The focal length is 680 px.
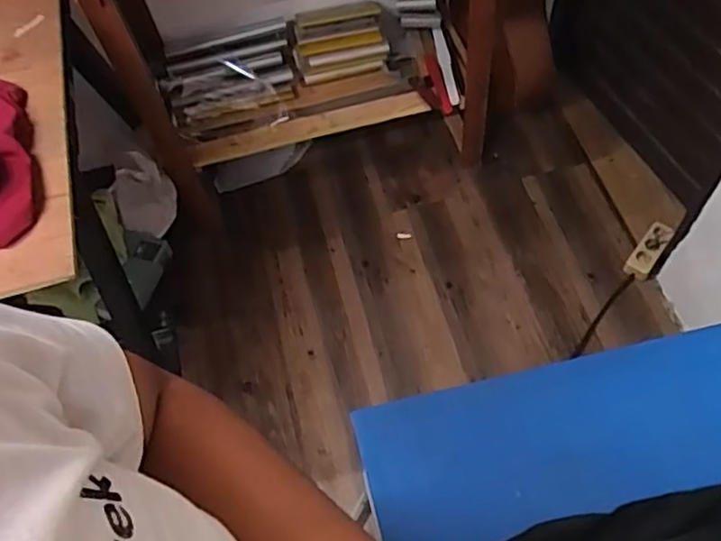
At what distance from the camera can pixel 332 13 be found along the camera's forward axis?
170.6 cm

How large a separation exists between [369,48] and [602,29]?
610 mm

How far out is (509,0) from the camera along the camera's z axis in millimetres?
1489

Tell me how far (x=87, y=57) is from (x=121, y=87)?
0.098m

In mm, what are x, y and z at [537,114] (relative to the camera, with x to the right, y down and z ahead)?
(501, -442, 1913)

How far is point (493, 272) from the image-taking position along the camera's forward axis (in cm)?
172.7

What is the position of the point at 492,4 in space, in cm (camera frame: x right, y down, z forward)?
(29.6, -59.5, 151.6)

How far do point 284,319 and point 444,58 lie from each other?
0.793m

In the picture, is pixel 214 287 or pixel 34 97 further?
pixel 214 287

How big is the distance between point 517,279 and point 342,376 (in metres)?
0.504

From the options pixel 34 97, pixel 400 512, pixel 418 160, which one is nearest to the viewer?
pixel 400 512

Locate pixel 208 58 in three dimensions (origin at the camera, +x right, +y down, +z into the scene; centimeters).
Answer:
(-37.9, -53.0, 168.8)

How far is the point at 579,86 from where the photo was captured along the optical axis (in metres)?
1.837

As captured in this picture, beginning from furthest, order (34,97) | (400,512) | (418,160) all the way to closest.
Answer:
(418,160) > (34,97) > (400,512)

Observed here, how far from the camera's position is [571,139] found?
1.916 m

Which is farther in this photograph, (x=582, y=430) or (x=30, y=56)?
(x=30, y=56)

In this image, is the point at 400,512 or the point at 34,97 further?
the point at 34,97

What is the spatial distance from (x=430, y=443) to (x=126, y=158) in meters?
1.167

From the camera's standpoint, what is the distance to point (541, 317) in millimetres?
1645

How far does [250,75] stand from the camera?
5.583 feet

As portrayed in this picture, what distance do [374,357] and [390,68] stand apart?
2.432 ft

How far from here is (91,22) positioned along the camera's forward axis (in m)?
1.277

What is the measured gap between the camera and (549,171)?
186.9 cm
